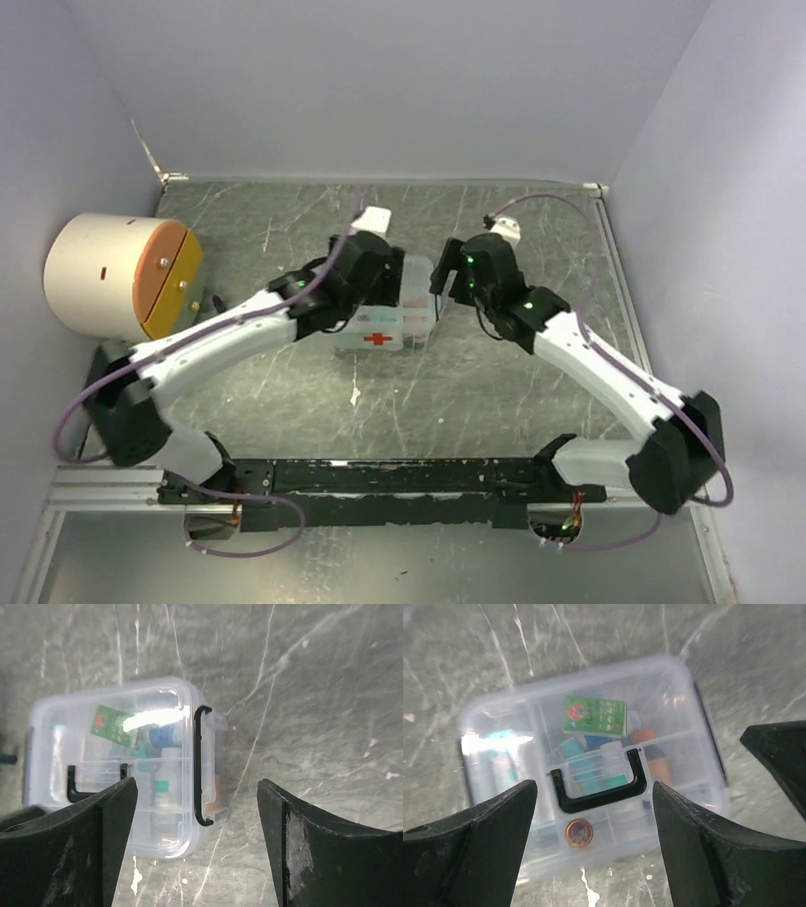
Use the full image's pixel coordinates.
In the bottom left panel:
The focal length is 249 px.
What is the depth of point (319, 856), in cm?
6.7
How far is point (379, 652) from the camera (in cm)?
28.8
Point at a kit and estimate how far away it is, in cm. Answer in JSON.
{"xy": [119, 762], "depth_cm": 24.5}
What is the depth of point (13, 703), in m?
0.51
